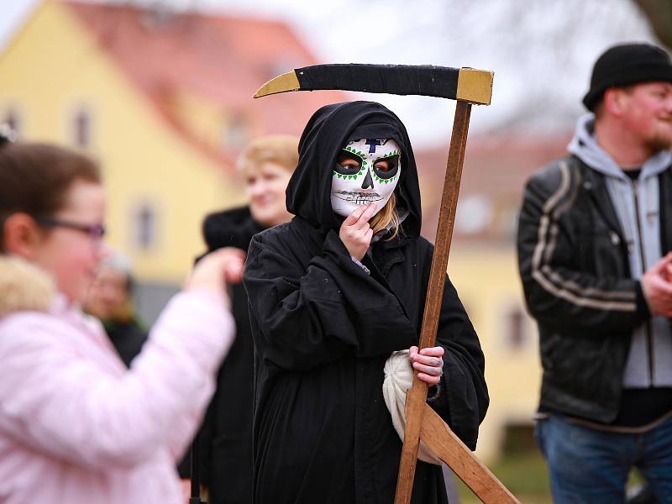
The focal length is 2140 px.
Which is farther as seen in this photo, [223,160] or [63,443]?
[223,160]

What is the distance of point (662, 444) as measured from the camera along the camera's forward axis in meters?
8.91

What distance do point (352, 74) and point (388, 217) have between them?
53 cm

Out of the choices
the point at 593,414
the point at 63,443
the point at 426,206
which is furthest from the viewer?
the point at 426,206

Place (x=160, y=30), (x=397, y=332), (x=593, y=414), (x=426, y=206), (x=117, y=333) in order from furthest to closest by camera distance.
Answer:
1. (x=426, y=206)
2. (x=160, y=30)
3. (x=117, y=333)
4. (x=593, y=414)
5. (x=397, y=332)

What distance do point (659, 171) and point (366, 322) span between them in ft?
10.2

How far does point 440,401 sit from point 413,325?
25 cm

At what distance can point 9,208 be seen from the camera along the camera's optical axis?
16.5 ft

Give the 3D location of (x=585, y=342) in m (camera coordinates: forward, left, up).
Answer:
(9.02, -1.05, -0.38)

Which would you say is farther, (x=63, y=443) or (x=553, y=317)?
(x=553, y=317)

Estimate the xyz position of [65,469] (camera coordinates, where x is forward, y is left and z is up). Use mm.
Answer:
(4898, 619, -496)

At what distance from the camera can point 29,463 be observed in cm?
486

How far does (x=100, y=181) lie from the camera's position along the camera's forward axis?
5.34 metres

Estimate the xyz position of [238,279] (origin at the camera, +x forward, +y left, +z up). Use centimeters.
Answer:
(522, 24, -7)

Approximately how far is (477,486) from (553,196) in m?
2.89

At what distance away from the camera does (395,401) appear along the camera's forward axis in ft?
21.4

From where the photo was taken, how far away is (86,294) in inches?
209

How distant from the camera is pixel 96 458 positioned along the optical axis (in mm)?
4723

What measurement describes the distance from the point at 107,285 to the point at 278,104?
64798 millimetres

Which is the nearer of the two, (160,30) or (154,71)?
(160,30)

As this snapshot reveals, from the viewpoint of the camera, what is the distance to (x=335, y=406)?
257 inches

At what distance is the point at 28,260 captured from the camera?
5059mm

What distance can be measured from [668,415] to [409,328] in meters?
2.71
